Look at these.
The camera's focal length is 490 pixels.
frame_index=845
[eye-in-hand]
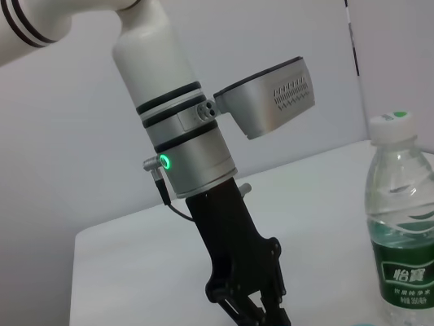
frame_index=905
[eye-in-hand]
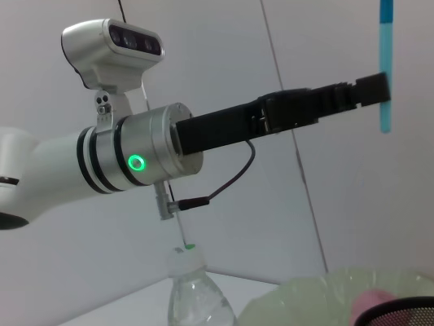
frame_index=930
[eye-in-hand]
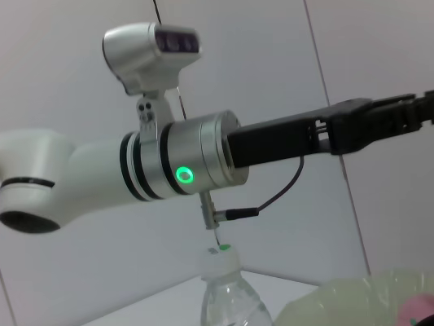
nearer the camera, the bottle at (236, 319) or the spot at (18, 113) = bottle at (236, 319)
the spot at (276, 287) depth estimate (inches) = 32.0
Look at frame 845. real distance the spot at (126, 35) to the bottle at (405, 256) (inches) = 10.9
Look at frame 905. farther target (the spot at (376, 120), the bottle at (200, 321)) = spot at (376, 120)
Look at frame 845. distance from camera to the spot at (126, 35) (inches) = 15.5
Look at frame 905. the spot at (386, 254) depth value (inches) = 24.1
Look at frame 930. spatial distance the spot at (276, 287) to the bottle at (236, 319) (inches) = 18.2
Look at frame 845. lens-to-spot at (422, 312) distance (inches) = 15.5
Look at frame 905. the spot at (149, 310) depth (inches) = 33.6
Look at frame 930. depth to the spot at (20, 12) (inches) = 33.8
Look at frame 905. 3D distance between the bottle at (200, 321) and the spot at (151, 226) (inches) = 24.7
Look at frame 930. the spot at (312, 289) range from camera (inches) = 30.1
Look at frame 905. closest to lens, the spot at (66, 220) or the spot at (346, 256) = spot at (346, 256)
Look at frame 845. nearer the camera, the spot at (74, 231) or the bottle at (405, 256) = bottle at (405, 256)
